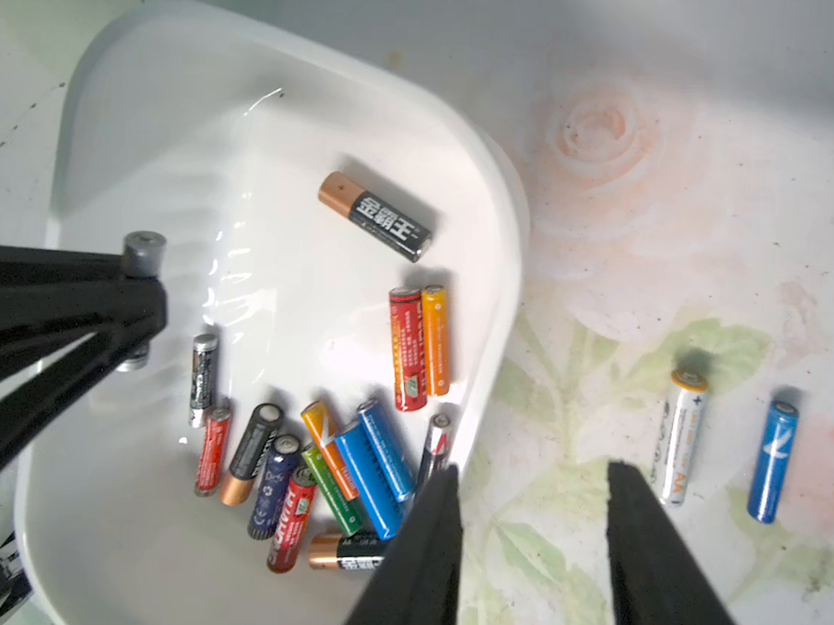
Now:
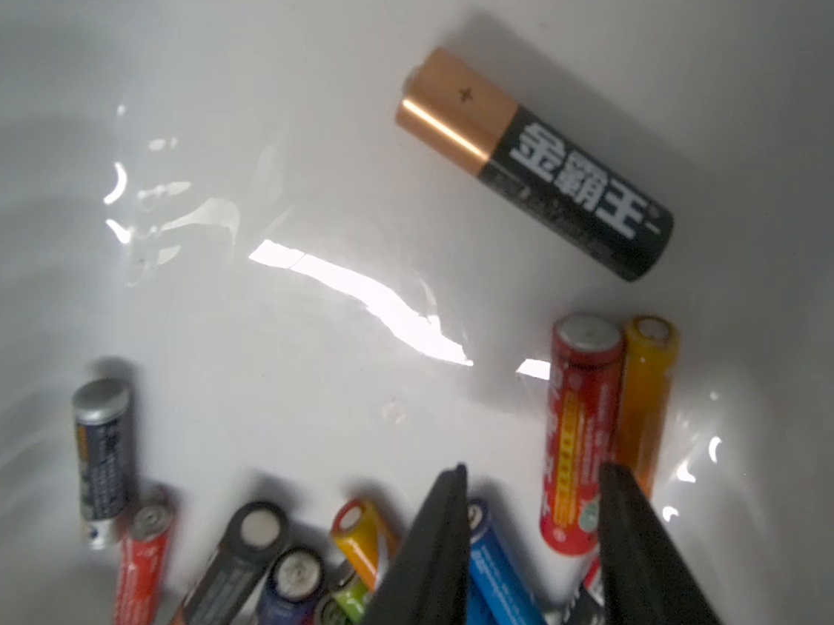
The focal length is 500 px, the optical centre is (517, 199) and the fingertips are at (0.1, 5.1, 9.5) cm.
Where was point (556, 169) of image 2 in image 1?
[374, 214]
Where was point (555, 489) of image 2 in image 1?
[396, 373]
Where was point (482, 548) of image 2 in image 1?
[369, 416]
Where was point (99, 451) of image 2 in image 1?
[201, 366]
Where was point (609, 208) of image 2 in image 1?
[395, 228]
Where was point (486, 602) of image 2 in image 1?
[371, 446]
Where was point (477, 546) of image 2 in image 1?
[366, 414]
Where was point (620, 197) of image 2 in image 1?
[401, 224]
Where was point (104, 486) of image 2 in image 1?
[202, 387]
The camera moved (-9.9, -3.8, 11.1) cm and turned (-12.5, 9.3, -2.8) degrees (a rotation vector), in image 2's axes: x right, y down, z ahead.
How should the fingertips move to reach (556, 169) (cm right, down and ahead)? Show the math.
Match in image 1: (374, 214)
Lens distortion: small
Corrected for the turn = (374, 214) rotated by (12.5, -9.3, 2.8) degrees = (279, 91)
Shift in x = 279 - 556 = -277 px
Pixels from centre = 279 - 517 = -238 px
Depth = (focal length * move right - pixels from centre * move ahead) / shift = (500 * (-9.9) - (-238) * 11.1) / (-277) = (-4950 - (-2641.8)) / (-277) = -2308.2 / (-277) = 8.3 cm
Right of the camera = (x - centre x) * depth / focal length = (556 - 517) * 8.3 / 500 = 0.6 cm
Down from the camera = (y - centre y) * depth / focal length = (169 - 199) * 8.3 / 500 = -0.5 cm
From the fingertips = (right, down, depth) - fingertips = (0.6, -0.5, 8.3) - (0.1, 5.1, 9.5) = (0.5, -5.6, -1.2) cm
Between the fingers? no
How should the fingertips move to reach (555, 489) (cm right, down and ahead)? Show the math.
Match in image 1: (396, 373)
Lens distortion: small
Corrected for the turn = (396, 373) rotated by (12.5, -9.3, 2.8) degrees = (308, 255)
Shift in x = 308 - 555 = -247 px
Pixels from centre = 308 - 517 = -209 px
Depth = (focal length * move right - pixels from centre * move ahead) / shift = (500 * (-9.9) - (-209) * 11.1) / (-247) = (-4950 - (-2319.9)) / (-247) = -2630.1 / (-247) = 10.6 cm
Right of the camera ≈ 0.8 cm
Down from the camera ≈ 5.7 cm
From the fingertips = (right, down, depth) - fingertips = (0.8, 5.7, 10.6) - (0.1, 5.1, 9.5) = (0.7, 0.6, 1.1) cm
Between the fingers? maybe
